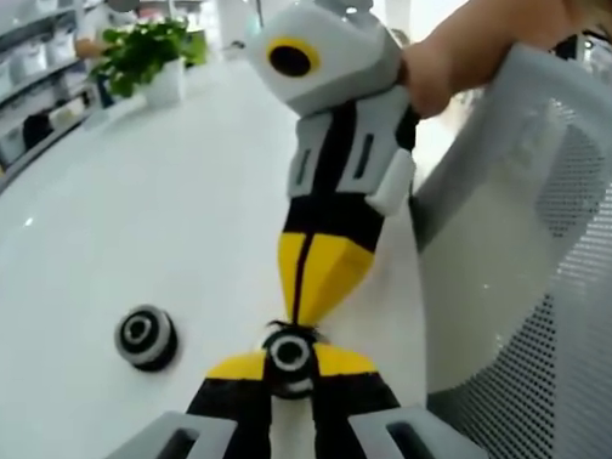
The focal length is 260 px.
Measured from the camera, the farther of the point at (x=357, y=86) and the point at (x=197, y=273) is the point at (x=197, y=273).
The scene depth at the small metal wheel at (x=290, y=352) is 12.2 cm.
The distance between the lens and the point at (x=106, y=97) is 103.6 cm.
